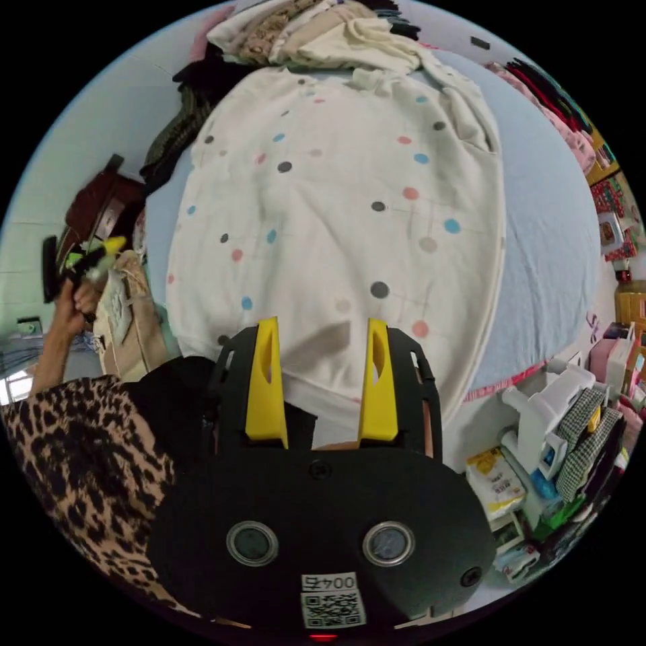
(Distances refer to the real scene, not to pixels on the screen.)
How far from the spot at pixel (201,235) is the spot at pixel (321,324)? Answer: 23.7 cm
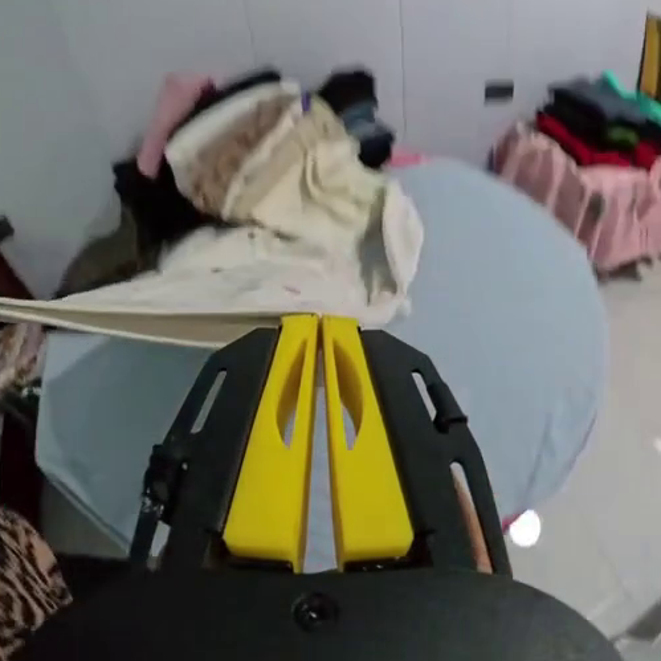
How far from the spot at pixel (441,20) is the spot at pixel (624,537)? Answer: 218.5 cm
